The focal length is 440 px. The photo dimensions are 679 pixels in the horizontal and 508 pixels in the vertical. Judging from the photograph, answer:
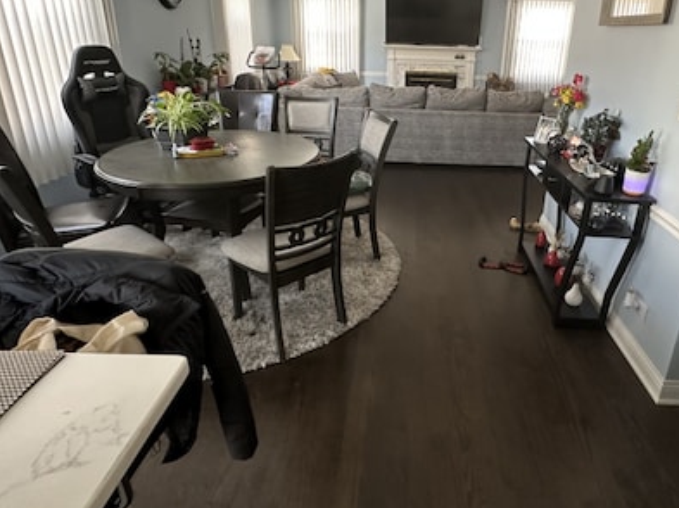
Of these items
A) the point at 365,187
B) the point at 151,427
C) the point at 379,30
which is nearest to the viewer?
the point at 151,427

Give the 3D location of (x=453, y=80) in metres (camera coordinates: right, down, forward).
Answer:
(2.05, -3.10, 7.27)

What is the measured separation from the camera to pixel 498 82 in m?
6.61

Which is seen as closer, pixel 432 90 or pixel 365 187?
pixel 365 187

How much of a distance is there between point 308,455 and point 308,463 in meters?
0.03

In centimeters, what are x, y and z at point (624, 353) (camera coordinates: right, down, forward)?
(138, 47, 201)

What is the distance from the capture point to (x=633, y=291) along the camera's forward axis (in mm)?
1930

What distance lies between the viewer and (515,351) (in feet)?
6.90

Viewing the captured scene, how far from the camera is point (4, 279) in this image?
3.58ft

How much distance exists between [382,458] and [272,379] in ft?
1.99

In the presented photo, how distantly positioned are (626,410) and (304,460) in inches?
50.6

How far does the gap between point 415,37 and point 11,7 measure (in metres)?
5.71

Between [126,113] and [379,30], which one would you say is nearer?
[126,113]

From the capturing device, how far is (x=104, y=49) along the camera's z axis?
298 centimetres

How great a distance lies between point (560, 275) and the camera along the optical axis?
233 cm

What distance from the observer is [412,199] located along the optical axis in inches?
153

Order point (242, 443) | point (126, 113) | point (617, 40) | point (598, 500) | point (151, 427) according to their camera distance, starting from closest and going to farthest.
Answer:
point (151, 427) → point (242, 443) → point (598, 500) → point (617, 40) → point (126, 113)

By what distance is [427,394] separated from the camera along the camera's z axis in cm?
191

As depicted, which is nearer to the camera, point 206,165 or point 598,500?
point 598,500

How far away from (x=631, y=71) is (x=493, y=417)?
1727mm

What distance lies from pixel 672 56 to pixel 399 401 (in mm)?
1816

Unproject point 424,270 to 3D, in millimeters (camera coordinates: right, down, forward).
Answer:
(560, 89, 2789)

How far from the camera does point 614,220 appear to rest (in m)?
1.90
